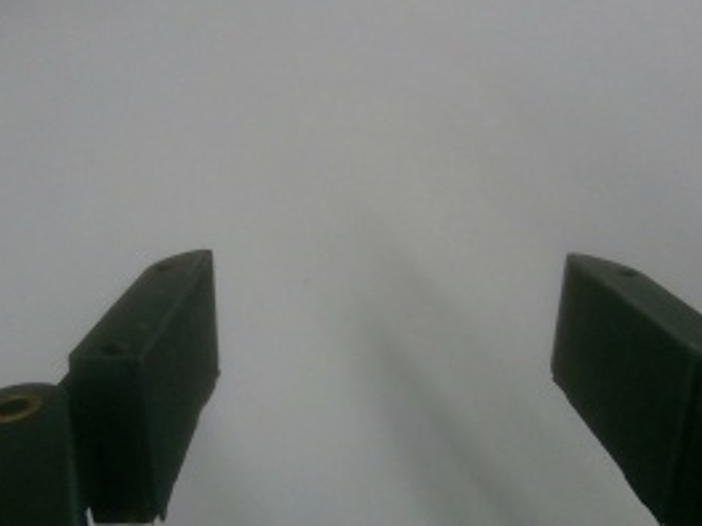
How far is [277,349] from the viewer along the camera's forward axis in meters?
0.17

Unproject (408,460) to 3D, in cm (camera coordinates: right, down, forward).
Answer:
(1.5, 5.2, 15.4)

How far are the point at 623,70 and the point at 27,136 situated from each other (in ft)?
0.71

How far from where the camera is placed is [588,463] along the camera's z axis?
149mm

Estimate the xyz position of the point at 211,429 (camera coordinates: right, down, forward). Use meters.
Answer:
(-0.040, 0.047, 0.163)

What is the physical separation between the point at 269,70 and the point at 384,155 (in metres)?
0.06

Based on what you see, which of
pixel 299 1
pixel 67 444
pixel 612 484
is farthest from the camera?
pixel 299 1

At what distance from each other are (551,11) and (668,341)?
17.2 centimetres

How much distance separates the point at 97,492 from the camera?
0.07m

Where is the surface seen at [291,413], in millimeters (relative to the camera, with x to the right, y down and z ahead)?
(-17, 42, 163)

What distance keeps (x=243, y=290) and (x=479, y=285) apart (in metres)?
0.07

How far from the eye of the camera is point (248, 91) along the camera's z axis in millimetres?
210

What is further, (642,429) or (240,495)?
(240,495)

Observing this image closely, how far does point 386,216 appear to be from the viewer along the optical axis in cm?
18.3

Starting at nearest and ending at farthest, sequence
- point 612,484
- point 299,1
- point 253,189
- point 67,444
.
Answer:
point 67,444
point 612,484
point 253,189
point 299,1

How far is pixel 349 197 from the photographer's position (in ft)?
0.61

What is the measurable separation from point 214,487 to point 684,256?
0.484ft

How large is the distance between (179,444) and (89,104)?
174 mm

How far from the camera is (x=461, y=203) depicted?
18.2 centimetres

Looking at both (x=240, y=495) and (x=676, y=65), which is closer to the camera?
(x=240, y=495)

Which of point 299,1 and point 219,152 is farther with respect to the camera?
point 299,1

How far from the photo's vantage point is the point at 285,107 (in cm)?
20.5

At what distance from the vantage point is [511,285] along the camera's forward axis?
17.0 centimetres
